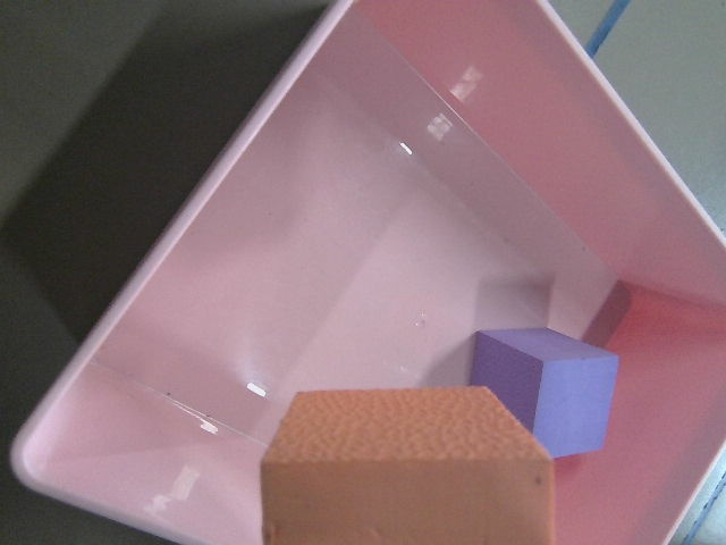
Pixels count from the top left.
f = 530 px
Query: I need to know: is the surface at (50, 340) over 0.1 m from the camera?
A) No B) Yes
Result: B
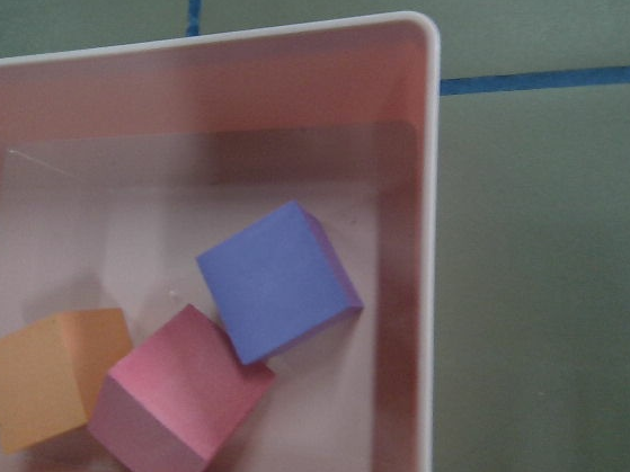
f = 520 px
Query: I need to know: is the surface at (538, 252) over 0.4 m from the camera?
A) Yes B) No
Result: B
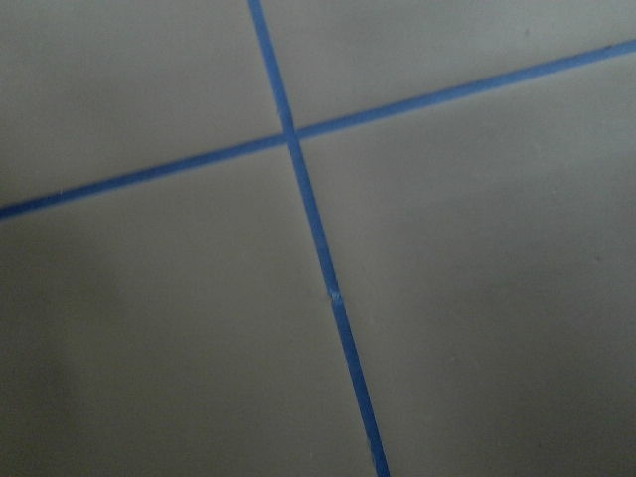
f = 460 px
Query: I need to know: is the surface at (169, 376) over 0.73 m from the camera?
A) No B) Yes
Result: A
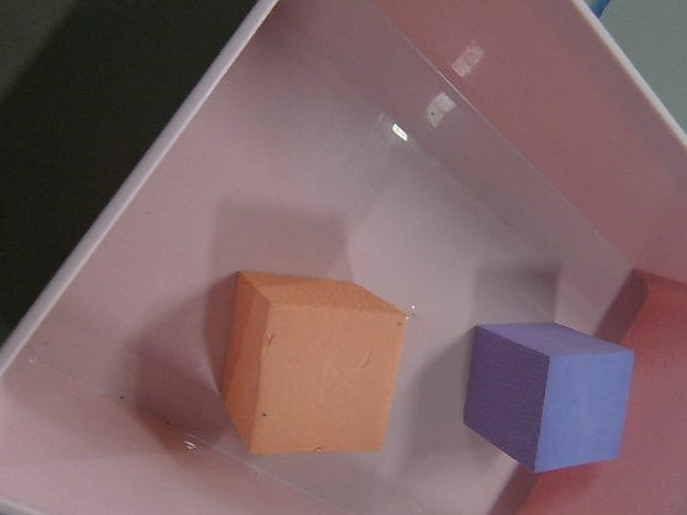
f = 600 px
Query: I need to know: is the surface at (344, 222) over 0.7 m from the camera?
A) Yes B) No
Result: B
